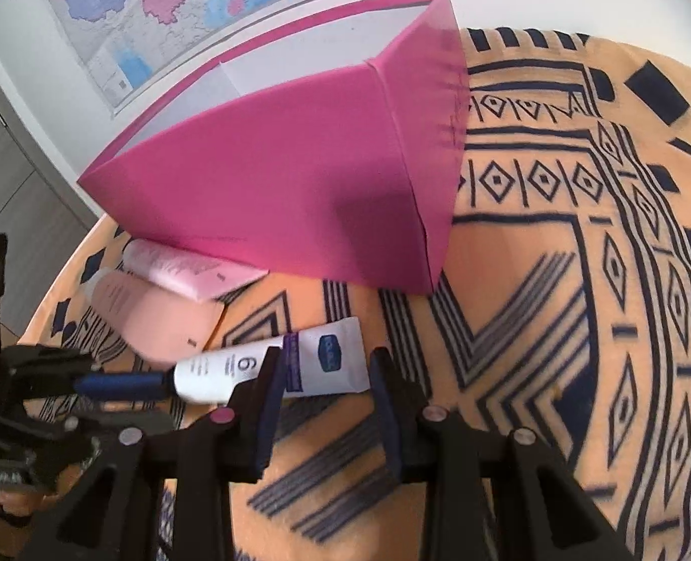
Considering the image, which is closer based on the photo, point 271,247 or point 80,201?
point 271,247

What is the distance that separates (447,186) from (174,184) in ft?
0.45

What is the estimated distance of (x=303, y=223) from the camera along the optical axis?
0.13 meters

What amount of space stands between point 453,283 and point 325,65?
27.7cm

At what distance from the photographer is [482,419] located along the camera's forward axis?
9.9cm

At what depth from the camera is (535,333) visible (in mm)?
110

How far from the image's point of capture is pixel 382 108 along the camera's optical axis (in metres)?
0.07

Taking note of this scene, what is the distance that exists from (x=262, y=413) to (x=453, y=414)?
0.171 feet

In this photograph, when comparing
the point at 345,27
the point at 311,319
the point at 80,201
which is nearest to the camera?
the point at 311,319

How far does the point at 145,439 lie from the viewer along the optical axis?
0.202ft

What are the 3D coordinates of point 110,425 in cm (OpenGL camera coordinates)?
(-10.1, -6.4, -9.5)

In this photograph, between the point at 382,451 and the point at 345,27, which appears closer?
the point at 382,451

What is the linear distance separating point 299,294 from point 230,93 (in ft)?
1.06

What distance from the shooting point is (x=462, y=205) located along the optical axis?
0.543 ft

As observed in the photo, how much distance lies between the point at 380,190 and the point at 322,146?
0.02 meters

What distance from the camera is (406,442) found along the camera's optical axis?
0.07m

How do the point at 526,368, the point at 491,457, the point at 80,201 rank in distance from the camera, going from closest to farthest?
the point at 491,457, the point at 526,368, the point at 80,201

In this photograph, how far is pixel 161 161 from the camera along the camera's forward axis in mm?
119

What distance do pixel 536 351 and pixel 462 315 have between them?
1.47 inches

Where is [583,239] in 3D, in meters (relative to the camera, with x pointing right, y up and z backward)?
(0.123, 0.020, -0.124)

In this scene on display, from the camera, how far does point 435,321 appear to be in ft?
0.43

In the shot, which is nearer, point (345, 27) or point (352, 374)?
point (352, 374)

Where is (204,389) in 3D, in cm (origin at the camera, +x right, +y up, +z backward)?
(-6.6, -5.2, -12.9)
